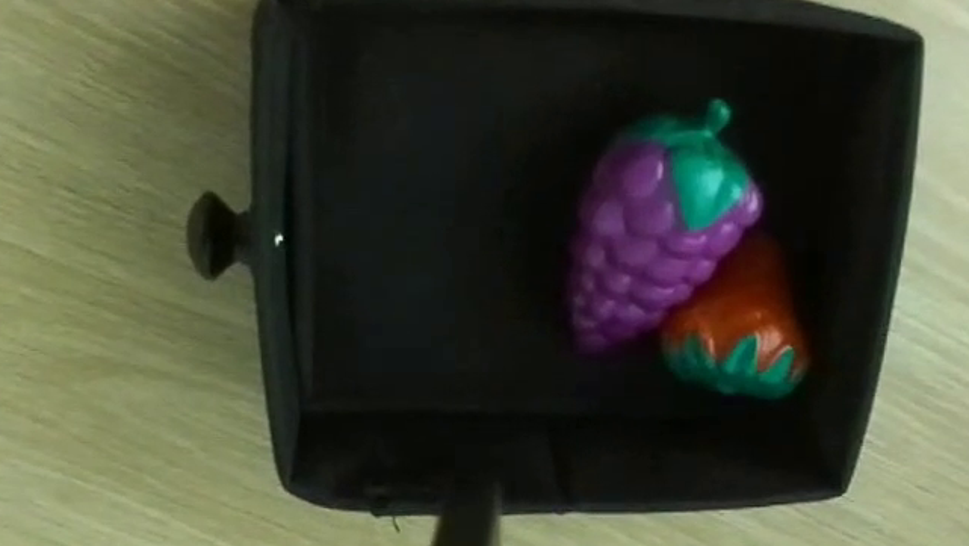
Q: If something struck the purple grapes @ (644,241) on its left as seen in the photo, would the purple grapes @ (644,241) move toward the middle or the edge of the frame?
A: the edge
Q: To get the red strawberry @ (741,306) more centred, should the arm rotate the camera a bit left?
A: no
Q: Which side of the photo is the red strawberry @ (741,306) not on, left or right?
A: left
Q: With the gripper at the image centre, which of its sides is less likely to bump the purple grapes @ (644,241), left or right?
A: left
